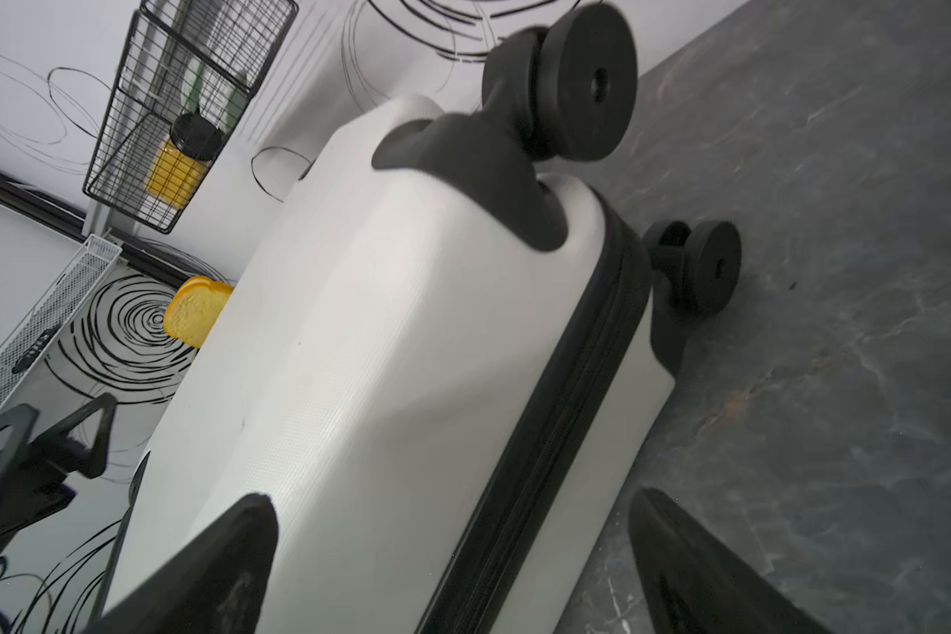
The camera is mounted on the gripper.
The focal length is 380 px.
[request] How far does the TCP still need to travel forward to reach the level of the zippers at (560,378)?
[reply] 6.9 cm
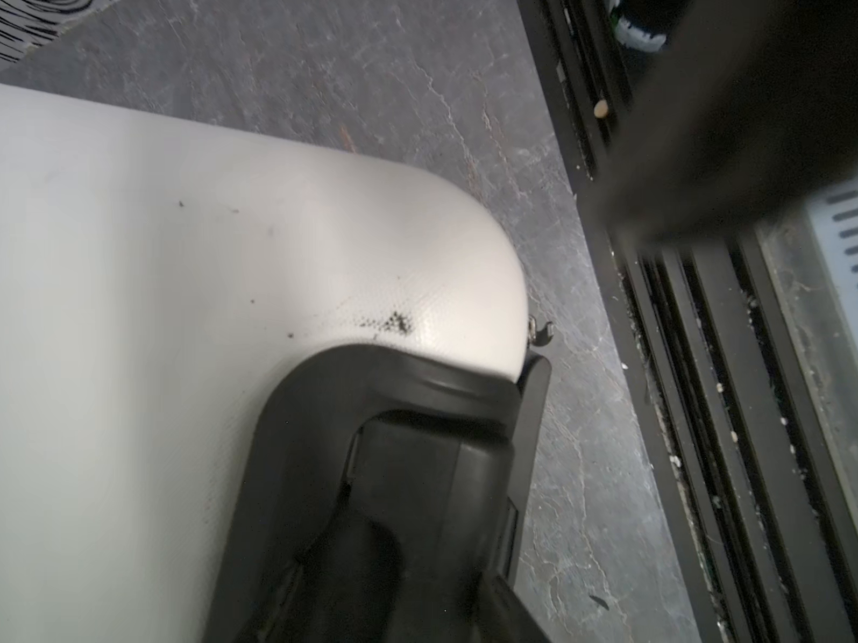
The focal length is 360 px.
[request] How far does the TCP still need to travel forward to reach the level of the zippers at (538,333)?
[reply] 17.9 cm
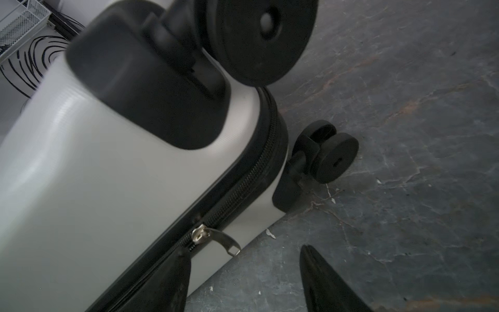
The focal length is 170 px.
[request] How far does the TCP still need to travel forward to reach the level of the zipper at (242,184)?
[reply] 4.0 cm
